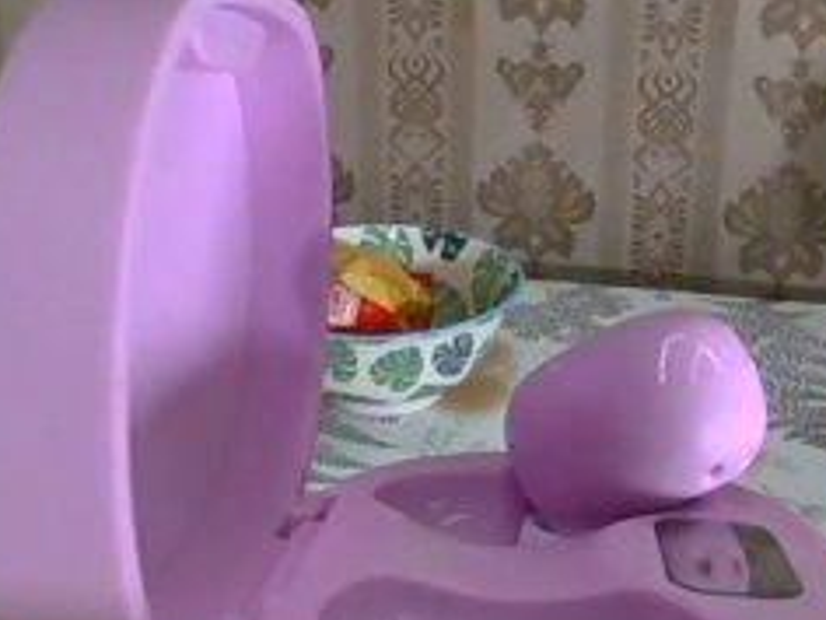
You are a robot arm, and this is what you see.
**Question:** If a cord tied at the lens exactly reached the pink earbud at (649, 415), would it be too short for the lid?
1. no
2. yes
**Answer:** 1.

**Question:** Suppose a detector swapped the horizontal pixel positions of the lid and the pink earbud at (649, 415), with x growing rightward. Would the x-value it gives the pink earbud at (649, 415) be too large or too small?
1. too small
2. too large
**Answer:** 1.

**Question:** If the camera rolled a half turn around its lens axis, which side of the image would the lid be on, right or left?
1. left
2. right
**Answer:** 2.

**Question:** With one ping from a sonar on the camera, would it pick up the echo off the pink earbud at (649, 415) before the one off the lid?
1. no
2. yes
**Answer:** 1.

